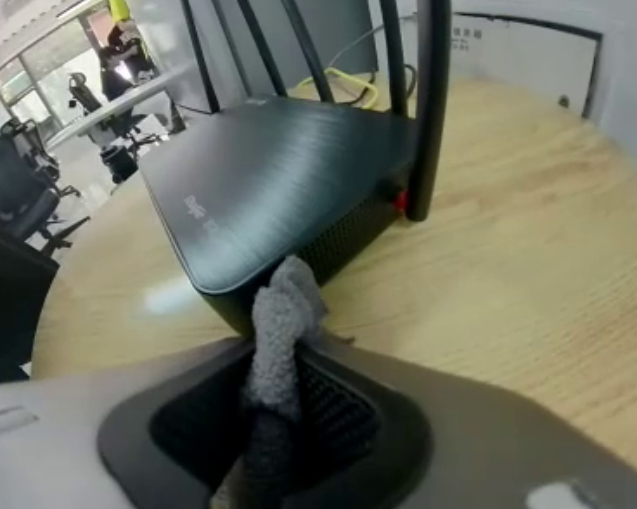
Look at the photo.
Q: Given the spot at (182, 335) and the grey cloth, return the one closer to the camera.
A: The grey cloth.
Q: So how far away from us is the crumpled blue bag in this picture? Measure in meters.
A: Crumpled blue bag not visible.
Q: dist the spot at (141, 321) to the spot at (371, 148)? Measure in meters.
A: 0.19 meters.
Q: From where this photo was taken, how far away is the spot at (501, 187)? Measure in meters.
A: 0.17 meters.
